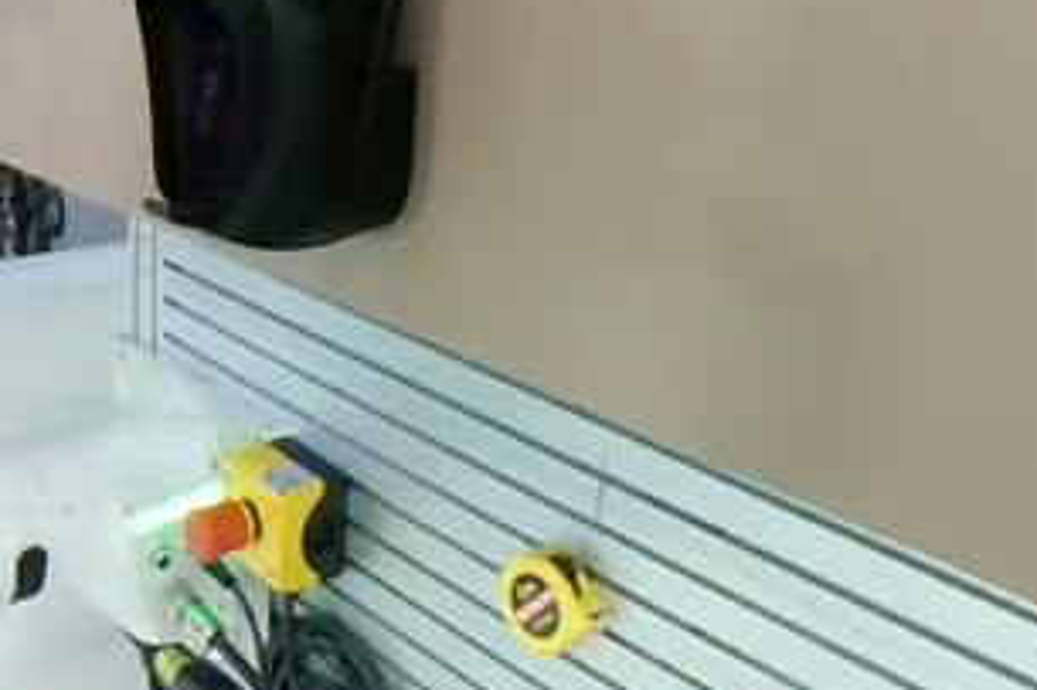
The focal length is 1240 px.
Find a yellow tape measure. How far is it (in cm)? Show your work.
Location: (549, 593)
Endpoints: (520, 559), (577, 639)
Size in the image = √((577 - 520)² + (639 - 559)²) = 98 px
True size ≈ 5.6 cm
Depth = focal length · true size / size in the image = 1240 · 5.6 / 98 = 70.9 cm
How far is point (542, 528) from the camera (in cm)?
70.6
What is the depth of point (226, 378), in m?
0.906
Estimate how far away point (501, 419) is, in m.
0.708
